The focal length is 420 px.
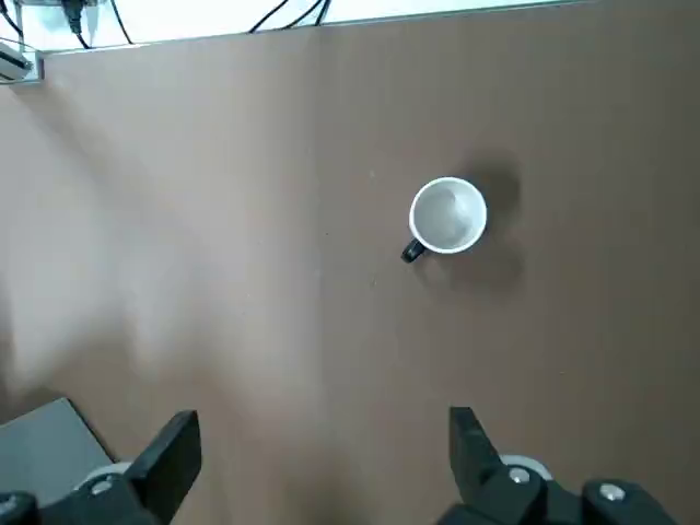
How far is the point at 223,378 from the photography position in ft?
2.113

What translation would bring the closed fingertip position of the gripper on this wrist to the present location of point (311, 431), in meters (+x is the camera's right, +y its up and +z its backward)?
(-0.053, -0.199, -0.484)

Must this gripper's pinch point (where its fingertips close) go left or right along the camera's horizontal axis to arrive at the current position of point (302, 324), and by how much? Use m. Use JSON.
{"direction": "left", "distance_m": 0.065}

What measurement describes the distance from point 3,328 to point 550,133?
34.73 inches

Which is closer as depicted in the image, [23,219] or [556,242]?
[556,242]

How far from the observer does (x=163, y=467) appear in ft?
0.367

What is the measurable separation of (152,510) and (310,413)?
55.5 centimetres

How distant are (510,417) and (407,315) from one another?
21.3cm

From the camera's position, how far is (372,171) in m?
0.616

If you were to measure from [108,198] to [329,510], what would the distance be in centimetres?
58.4

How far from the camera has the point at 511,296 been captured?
612mm

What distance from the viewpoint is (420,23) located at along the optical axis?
1.971 feet

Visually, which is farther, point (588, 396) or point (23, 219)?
point (23, 219)

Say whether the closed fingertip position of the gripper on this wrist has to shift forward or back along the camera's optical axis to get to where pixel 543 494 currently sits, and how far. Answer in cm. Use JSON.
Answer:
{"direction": "back", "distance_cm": 6.6}

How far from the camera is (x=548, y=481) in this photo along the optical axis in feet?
0.314

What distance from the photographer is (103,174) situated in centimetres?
64.1

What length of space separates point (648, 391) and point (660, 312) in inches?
4.53

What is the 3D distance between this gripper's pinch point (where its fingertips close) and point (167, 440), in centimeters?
5.8

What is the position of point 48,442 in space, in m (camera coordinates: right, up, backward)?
(-0.441, -0.260, -0.612)

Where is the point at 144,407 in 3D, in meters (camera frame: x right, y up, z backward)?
(-0.321, -0.223, -0.654)

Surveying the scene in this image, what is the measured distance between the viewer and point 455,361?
621 millimetres

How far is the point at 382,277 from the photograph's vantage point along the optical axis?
62.3 centimetres

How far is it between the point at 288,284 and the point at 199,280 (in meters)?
0.136

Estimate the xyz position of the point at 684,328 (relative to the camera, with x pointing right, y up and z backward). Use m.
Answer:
(0.473, -0.091, -0.597)
